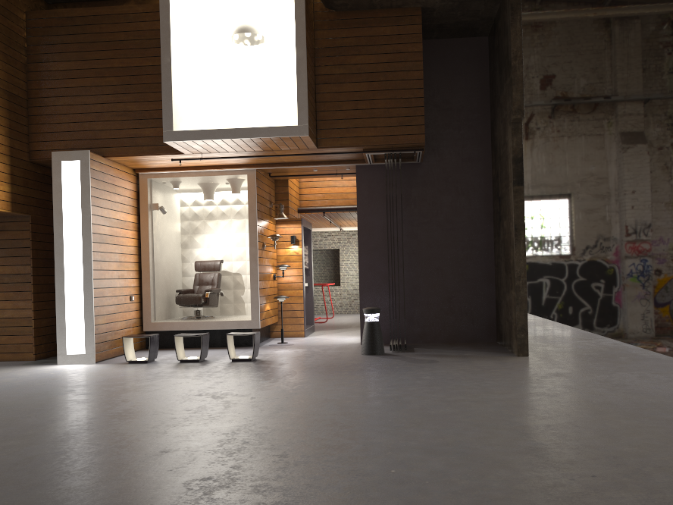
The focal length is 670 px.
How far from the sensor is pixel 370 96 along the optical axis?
32.7 feet

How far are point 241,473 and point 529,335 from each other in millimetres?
8991

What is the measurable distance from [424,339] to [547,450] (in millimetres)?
6876

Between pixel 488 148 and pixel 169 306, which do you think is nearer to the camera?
pixel 488 148

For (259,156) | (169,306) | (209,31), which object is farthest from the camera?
(169,306)

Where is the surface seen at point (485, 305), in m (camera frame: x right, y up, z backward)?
(2.48, -0.89, -11.07)

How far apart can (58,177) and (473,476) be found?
8.11 meters

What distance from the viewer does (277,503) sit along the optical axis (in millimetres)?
3436

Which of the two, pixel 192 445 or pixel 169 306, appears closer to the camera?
pixel 192 445

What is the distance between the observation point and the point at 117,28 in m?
10.4

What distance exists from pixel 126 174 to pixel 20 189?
1.65m

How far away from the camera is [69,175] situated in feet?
32.3

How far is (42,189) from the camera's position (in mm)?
10763

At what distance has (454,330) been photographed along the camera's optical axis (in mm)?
11111

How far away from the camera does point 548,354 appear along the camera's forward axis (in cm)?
920

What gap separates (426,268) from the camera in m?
11.2

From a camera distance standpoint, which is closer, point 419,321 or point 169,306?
point 419,321

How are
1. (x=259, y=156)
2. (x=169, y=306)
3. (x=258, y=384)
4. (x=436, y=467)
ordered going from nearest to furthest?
(x=436, y=467), (x=258, y=384), (x=259, y=156), (x=169, y=306)

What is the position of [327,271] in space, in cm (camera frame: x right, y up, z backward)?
(-30, -60, -2174)

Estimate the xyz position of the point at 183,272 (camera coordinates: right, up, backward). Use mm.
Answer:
(-2986, -395, -13143)

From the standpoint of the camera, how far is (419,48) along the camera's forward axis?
991 centimetres

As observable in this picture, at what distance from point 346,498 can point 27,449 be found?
2589 millimetres

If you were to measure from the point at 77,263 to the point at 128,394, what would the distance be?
3.51 meters
